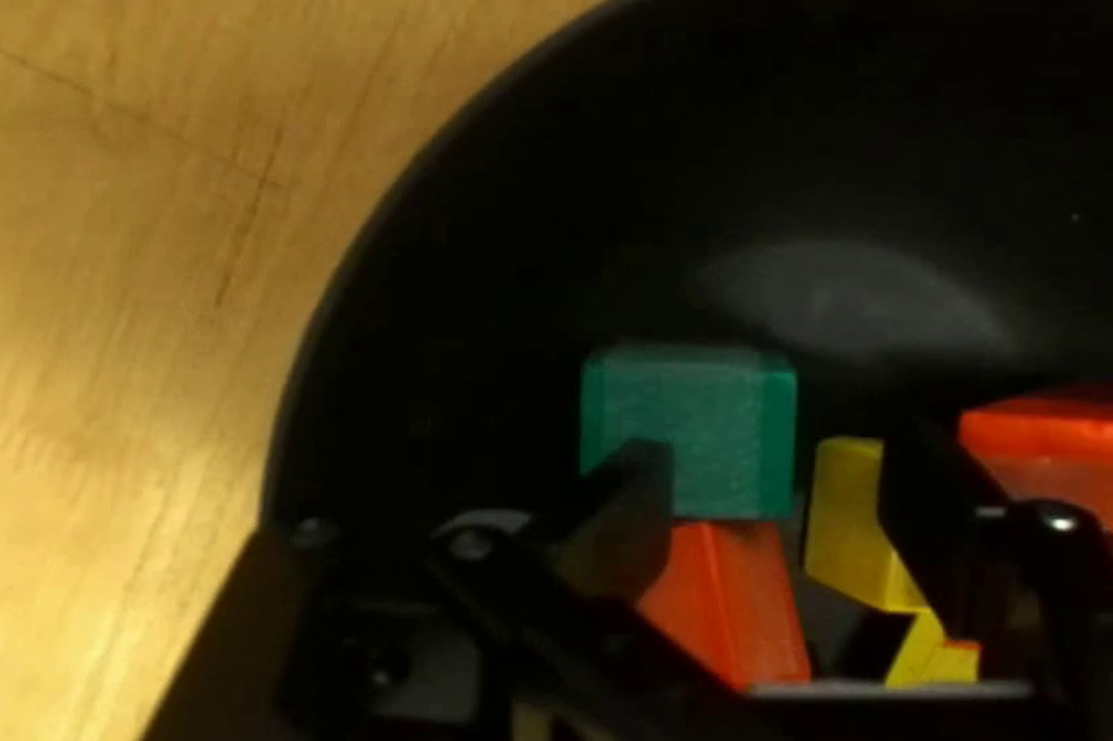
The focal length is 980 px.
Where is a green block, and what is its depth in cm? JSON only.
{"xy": [704, 399], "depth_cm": 16.4}
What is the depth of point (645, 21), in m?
0.121
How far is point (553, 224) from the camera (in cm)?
15.4
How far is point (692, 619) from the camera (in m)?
0.164
